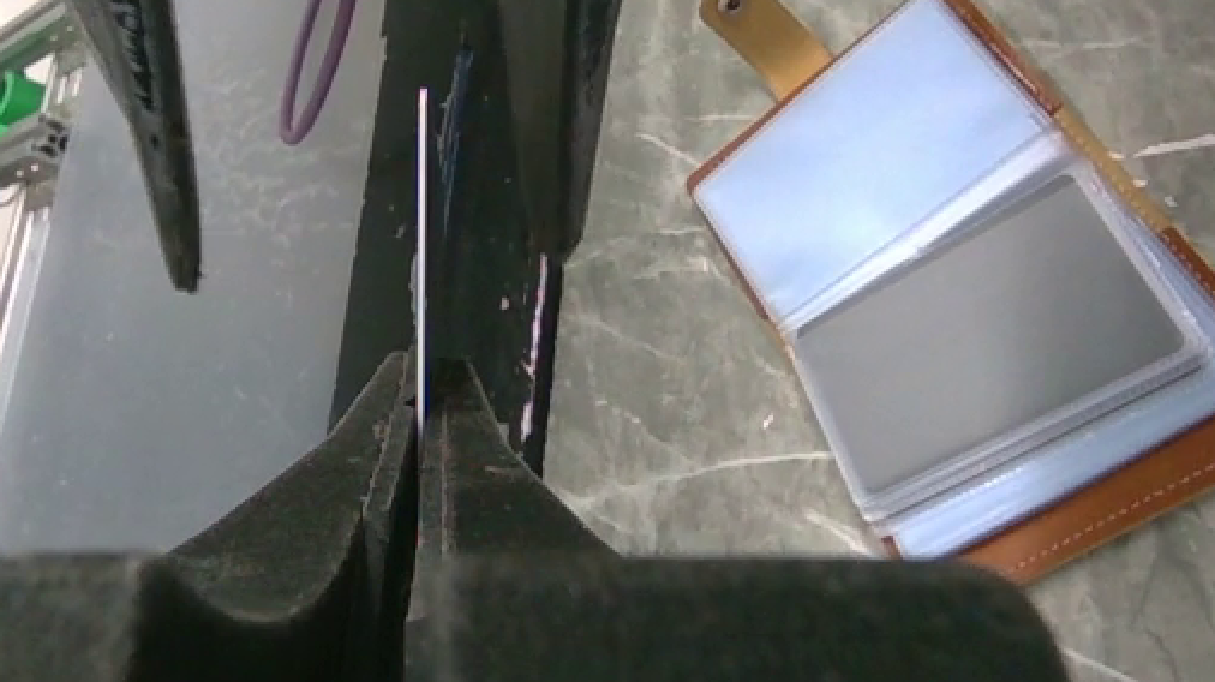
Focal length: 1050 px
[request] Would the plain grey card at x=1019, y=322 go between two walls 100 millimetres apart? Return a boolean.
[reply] true
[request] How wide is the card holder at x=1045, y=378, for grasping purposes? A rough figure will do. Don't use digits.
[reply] one hundred one millimetres
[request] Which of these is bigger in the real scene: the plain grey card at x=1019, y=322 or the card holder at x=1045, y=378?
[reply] the card holder
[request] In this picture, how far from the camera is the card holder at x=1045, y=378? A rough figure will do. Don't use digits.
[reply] two hundred sixty-one millimetres
